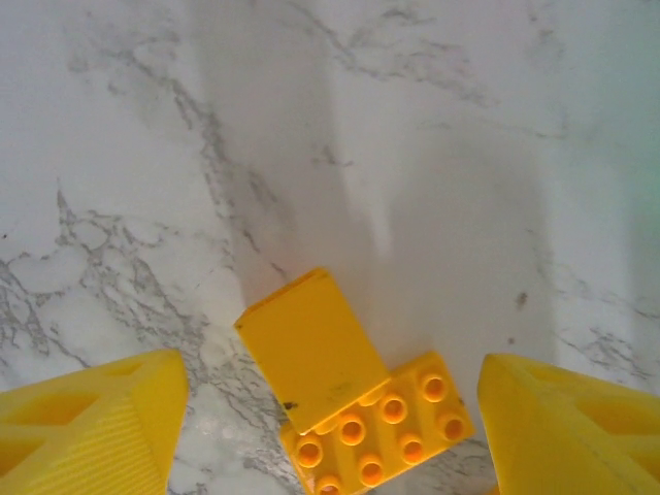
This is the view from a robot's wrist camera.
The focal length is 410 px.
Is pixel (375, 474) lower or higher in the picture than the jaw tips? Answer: lower
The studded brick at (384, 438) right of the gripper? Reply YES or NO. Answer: YES
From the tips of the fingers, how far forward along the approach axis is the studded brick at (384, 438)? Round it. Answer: around 2 centimetres
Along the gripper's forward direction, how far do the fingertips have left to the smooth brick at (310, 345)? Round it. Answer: around 2 centimetres
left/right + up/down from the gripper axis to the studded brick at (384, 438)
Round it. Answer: right: 2 centimetres, down: 5 centimetres
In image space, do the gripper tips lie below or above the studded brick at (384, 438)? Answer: above
